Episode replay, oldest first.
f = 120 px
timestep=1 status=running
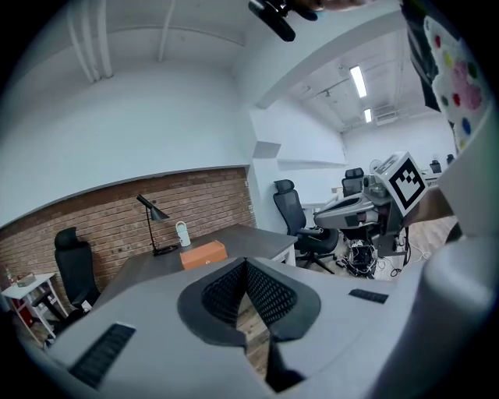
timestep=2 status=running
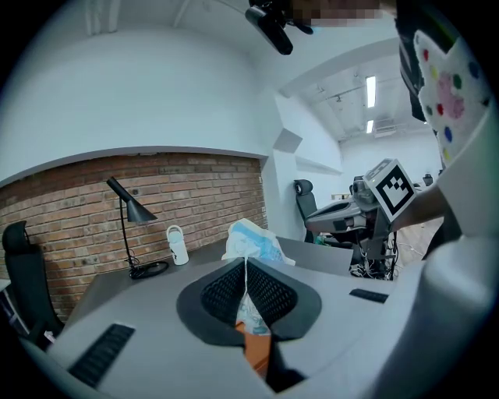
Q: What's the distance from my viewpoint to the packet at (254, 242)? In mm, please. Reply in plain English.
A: The photo places the packet at (254, 242) at a depth of 123 mm.
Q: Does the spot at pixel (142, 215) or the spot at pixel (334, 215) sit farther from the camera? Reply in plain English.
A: Between the spot at pixel (142, 215) and the spot at pixel (334, 215), the object deeper in the scene is the spot at pixel (142, 215).
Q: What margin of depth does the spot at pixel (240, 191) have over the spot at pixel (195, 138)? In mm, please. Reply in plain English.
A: Seen from the camera, the spot at pixel (240, 191) lies further off than the spot at pixel (195, 138) by about 376 mm.
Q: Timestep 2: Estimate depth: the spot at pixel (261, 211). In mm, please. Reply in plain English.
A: From the lens, the spot at pixel (261, 211) is about 1212 mm away.
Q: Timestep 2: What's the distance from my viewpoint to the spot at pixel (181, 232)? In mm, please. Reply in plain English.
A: The estimated depth of the spot at pixel (181, 232) from the camera is 601 mm.
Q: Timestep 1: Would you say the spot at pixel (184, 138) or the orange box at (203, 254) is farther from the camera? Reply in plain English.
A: Comparing the orange box at (203, 254) and the spot at pixel (184, 138), the more distant object is the spot at pixel (184, 138).
